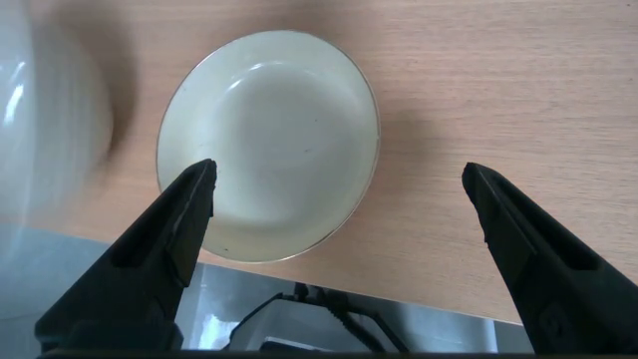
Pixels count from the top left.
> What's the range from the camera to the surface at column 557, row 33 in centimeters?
18.9 cm
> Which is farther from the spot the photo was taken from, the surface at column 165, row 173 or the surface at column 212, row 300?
the surface at column 212, row 300
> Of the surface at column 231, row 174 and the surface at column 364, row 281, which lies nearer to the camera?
the surface at column 364, row 281
